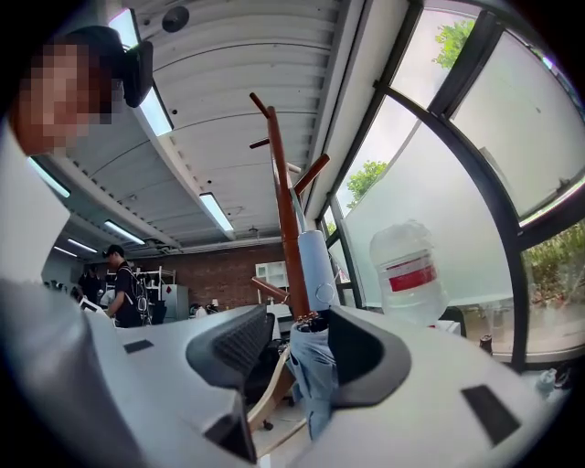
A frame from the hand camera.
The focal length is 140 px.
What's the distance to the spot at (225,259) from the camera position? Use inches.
157 in
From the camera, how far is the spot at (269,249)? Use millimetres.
4127 mm
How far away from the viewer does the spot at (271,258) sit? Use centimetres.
403 cm
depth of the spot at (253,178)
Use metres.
2.20 m
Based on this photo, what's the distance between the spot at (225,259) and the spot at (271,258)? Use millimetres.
1466 mm
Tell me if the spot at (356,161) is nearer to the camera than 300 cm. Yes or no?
Yes
